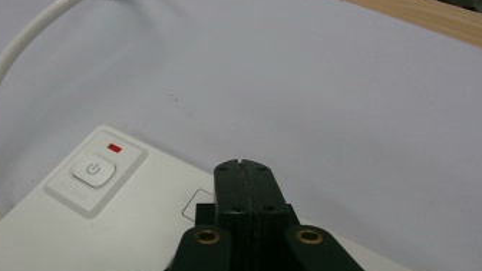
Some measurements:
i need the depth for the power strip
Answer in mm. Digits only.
120

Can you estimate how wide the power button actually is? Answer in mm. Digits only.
13

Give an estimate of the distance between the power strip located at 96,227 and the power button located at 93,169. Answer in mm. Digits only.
26

